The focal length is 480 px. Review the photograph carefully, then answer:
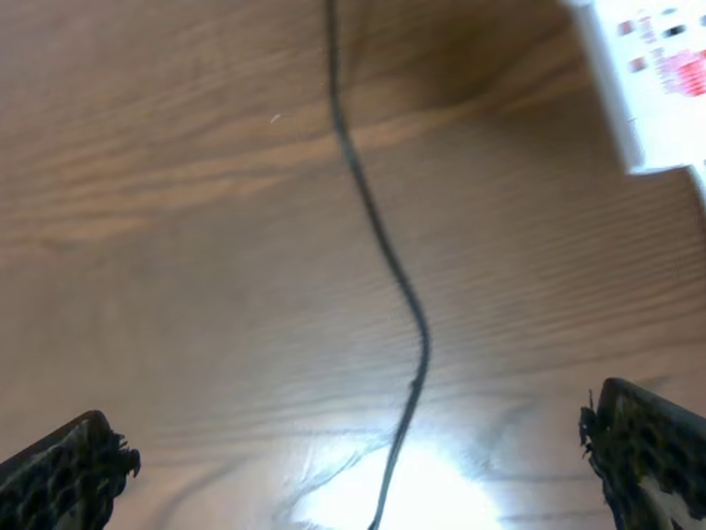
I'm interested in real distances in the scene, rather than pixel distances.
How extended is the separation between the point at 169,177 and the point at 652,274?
1.064ft

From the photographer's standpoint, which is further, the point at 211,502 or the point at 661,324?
the point at 211,502

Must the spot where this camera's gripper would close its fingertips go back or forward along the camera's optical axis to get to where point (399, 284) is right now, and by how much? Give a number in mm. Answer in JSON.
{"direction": "forward", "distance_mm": 220}

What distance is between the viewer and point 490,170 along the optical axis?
307 millimetres

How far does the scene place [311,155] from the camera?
325 millimetres

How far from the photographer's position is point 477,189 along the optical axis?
308mm

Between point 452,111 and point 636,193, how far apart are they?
0.402ft

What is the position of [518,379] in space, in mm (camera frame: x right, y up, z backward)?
(103, -71, -302)

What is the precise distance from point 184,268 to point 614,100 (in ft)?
0.980

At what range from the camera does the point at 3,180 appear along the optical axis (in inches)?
14.34

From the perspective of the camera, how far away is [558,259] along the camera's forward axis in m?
0.299

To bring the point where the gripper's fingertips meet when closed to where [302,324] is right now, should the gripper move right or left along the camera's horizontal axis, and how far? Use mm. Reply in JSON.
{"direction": "left", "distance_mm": 31}

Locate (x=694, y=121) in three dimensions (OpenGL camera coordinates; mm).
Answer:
(186, 78, -263)

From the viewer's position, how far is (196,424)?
33.6cm

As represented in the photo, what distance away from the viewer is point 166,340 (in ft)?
1.116

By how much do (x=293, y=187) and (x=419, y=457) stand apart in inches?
7.76

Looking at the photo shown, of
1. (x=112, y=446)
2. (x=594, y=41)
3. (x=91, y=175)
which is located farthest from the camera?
(x=91, y=175)

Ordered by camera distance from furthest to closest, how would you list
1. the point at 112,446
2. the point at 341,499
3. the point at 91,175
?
the point at 91,175, the point at 341,499, the point at 112,446

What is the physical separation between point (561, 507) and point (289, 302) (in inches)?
8.41

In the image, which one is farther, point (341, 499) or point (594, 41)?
point (341, 499)

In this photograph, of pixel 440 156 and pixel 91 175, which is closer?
pixel 440 156

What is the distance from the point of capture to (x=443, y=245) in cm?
31.1

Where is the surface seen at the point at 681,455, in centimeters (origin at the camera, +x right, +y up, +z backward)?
(4.9, -2.9, -7.3)

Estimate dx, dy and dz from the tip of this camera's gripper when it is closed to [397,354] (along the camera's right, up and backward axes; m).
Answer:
(0.033, -0.024, -0.219)

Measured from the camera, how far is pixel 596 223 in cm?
29.6

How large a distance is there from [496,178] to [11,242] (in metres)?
0.366

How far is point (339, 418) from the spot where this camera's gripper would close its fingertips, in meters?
0.235
